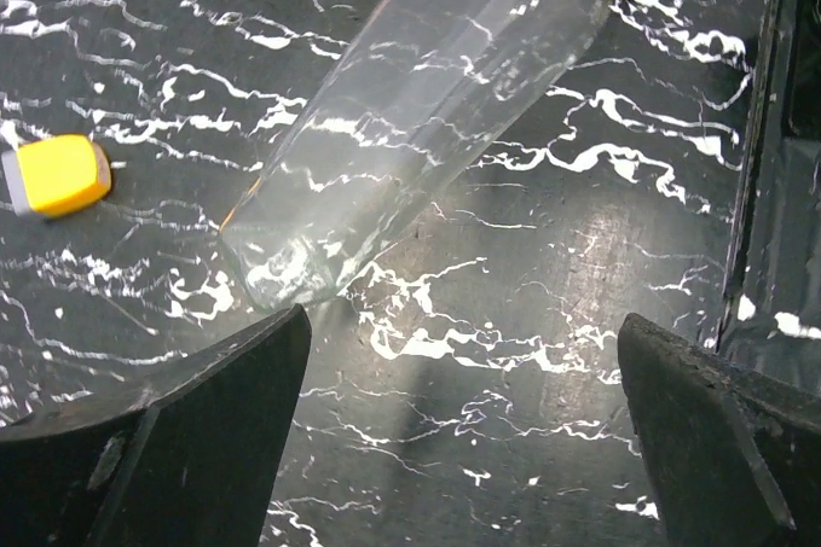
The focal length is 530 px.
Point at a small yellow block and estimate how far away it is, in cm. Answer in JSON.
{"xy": [56, 175], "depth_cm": 32.3}
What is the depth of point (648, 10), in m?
0.379
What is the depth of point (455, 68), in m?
0.170
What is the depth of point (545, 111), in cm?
36.2
